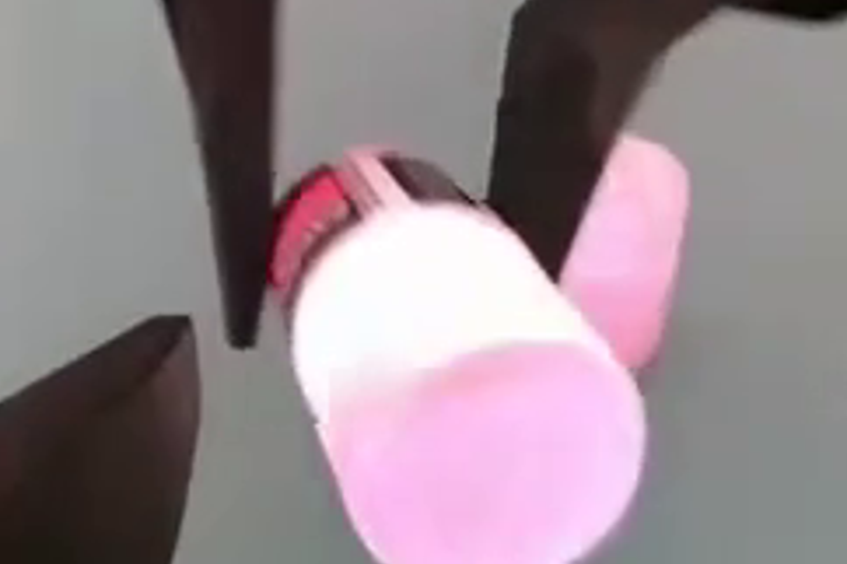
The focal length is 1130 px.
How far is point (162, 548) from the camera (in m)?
0.10
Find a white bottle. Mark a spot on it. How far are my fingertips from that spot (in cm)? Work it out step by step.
Where the fingertips would meet: pixel (527, 356), depth ≈ 10.9 cm
White bottle: pixel (470, 397), depth ≈ 10.9 cm
Forward = object depth − fingertip depth = 10.9 − 10.9 = 0.0 cm
Right of the fingertips ≈ -0.5 cm
Down from the fingertips ≈ 0.4 cm
Distance = √(forward² + right² + down²) = √(0.0² + (-0.5)² + 0.4²) = 0.6 cm
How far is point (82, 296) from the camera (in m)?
0.30
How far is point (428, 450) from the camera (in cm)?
11.0
